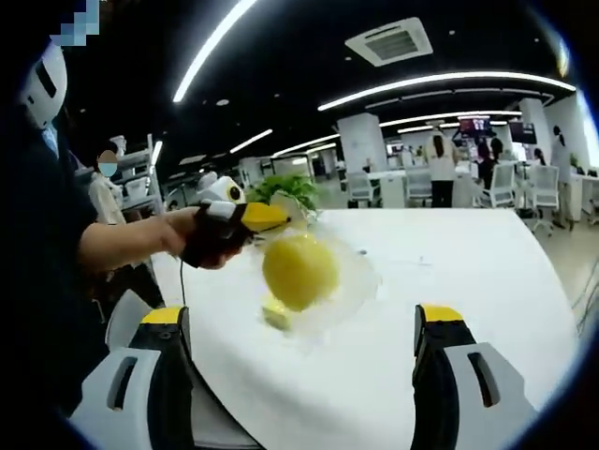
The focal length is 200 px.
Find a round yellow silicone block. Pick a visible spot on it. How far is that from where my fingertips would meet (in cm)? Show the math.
Where the fingertips would meet: pixel (318, 303), depth ≈ 12.8 cm
Round yellow silicone block: pixel (300, 269), depth ≈ 16.6 cm
Forward = object depth − fingertip depth = 16.6 − 12.8 = 3.8 cm
Right of the fingertips ≈ -1.2 cm
Down from the fingertips ≈ -1.5 cm
Distance = √(forward² + right² + down²) = √(3.8² + (-1.2)² + (-1.5)²) = 4.3 cm
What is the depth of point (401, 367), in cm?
22.2
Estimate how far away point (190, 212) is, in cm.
24.3
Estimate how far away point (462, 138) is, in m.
4.129
